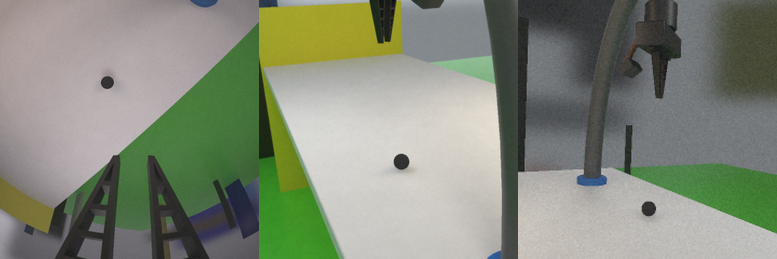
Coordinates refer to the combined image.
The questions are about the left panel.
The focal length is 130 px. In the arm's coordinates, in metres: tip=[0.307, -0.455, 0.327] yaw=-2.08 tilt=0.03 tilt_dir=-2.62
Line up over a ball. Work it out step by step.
Ball: pixel (107, 82)
Going straight down, the gripper lands at: (132, 78)
Gap right in the picture ≈ -0.055 m
Gap up in the picture ≈ -0.002 m
Picture right, in the arm's axes = (cos(yaw), sin(yaw)) = (cos(-2.08), sin(-2.08)) = (-0.487, -0.873)
Picture up, in the arm's axes = (-sin(yaw), cos(yaw)) = (0.873, -0.487)
Move = gap right × picture right + gap up × picture up = -0.055 × (-0.487, -0.873) + (-0.002) × (0.873, -0.487) = (0.025, 0.049) m
Goal = tip + move = (0.307, -0.455) + (0.025, 0.049) = (0.332, -0.406) m
Length of the move = √(0.025² + 0.049²) = 0.055 m
Lined up already (within 0.02 m)? 0.055 ≥ 0.02, so no
